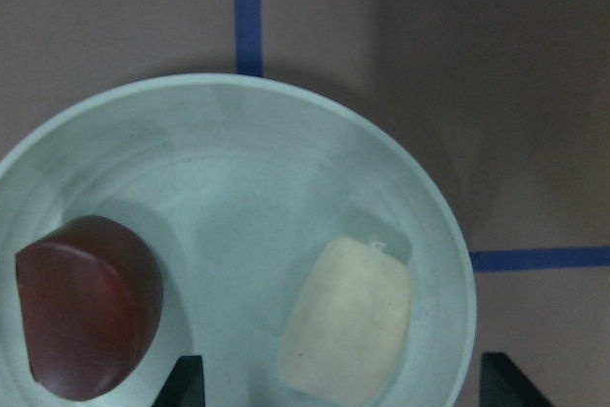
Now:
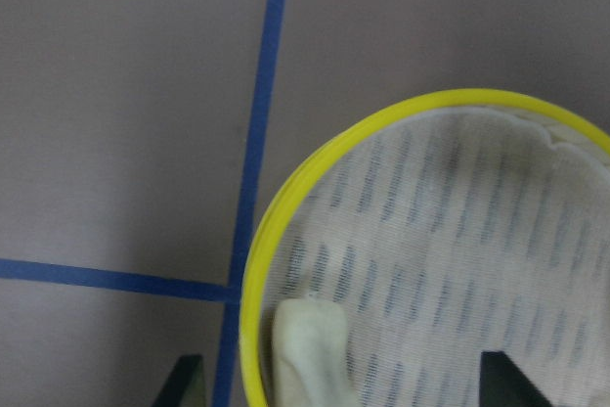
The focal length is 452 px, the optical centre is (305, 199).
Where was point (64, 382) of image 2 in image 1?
[581, 367]
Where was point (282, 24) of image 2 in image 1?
out of view
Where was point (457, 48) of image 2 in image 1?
out of view
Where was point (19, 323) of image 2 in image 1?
[538, 315]
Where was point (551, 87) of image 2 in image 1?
out of view
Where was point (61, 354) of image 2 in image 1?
[579, 341]
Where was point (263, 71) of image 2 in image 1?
out of view
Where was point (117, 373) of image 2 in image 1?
out of view
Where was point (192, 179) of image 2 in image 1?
out of view
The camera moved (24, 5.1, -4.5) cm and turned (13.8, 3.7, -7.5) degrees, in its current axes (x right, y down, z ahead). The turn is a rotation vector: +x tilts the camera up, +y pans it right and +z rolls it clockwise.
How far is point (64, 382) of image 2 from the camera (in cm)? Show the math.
Same point in image 1: (581, 367)
Lens distortion: small
Without the rotation = (581, 367) rotated by (-13.8, -3.7, 7.5) degrees = (544, 535)
Parallax in x = 544 - 64 = 480 px
Pixels from centre = 544 - 305 = 239 px
Depth = (focal length * move right - pixels from centre * move ahead) / parallax = (452 * 24 - 239 * (-4.5)) / 480 = (10848 - (-1075.5)) / 480 = 11923.5 / 480 = 24.8 cm
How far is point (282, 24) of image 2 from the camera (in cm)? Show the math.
Same point in image 1: out of view, so can't triangulate
Depth by eye: about 25.3 cm
